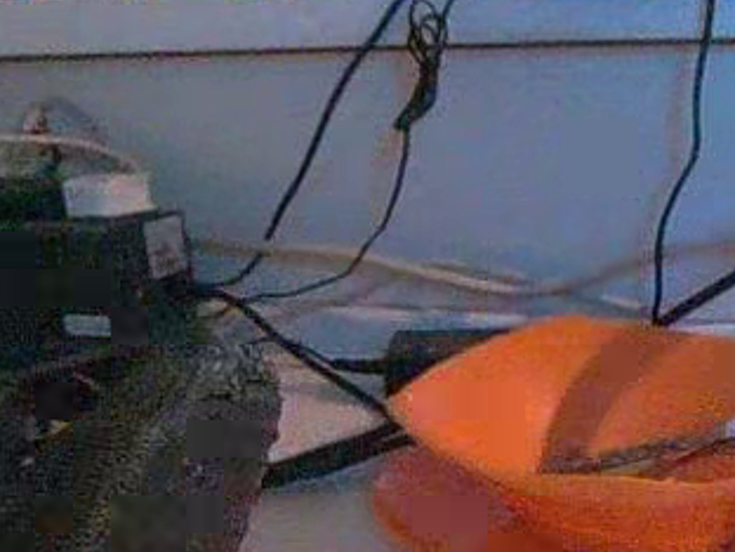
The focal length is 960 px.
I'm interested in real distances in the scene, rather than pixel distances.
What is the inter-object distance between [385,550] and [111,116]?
1.249 ft

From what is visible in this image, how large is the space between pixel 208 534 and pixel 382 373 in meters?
0.477

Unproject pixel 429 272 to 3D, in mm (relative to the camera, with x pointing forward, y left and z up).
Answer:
(578, -39, 2)

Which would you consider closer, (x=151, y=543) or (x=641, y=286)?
(x=151, y=543)

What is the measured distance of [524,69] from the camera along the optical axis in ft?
1.746

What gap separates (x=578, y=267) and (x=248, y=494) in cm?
47.4

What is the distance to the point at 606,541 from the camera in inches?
13.38

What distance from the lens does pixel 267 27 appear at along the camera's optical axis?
0.582 meters

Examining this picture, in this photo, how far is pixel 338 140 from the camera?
0.588 metres

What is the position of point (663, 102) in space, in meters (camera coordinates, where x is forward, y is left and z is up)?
(0.507, -0.161, 0.095)

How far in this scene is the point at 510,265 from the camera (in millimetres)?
565

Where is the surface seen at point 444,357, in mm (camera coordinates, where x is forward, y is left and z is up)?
(536, -44, -46)

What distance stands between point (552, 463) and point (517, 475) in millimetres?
108

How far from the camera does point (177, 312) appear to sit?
596 millimetres

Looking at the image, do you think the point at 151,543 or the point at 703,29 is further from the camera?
the point at 703,29

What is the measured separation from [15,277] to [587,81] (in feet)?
1.095

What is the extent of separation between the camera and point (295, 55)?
0.586 m

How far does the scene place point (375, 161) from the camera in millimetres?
581

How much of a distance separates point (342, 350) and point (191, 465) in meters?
0.520

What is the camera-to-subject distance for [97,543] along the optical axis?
0.069 m
